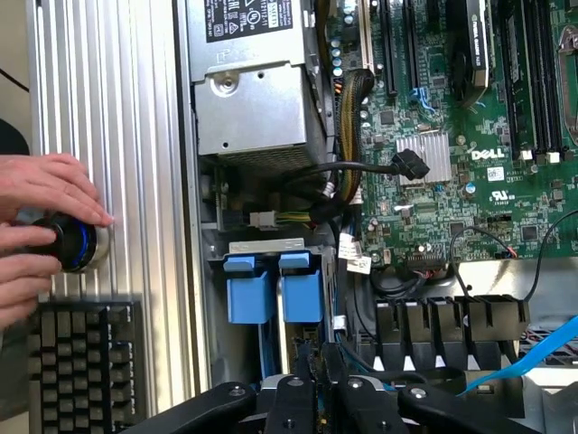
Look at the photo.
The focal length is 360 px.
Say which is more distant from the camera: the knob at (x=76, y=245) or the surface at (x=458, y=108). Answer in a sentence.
In this photo, of the knob at (x=76, y=245) and the surface at (x=458, y=108), the more distant one is the knob at (x=76, y=245).

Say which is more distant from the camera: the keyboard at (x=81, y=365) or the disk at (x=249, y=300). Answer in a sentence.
In this photo, of the keyboard at (x=81, y=365) and the disk at (x=249, y=300), the more distant one is the keyboard.

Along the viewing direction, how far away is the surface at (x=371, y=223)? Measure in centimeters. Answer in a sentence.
From the lens, the surface at (x=371, y=223) is about 31.8 cm away.

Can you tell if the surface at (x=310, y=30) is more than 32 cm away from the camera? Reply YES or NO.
NO.

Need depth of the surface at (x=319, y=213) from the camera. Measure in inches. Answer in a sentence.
The camera sees the surface at (x=319, y=213) at a depth of 10.6 in.

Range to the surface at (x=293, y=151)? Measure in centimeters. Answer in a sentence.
The depth of the surface at (x=293, y=151) is 20.7 cm.

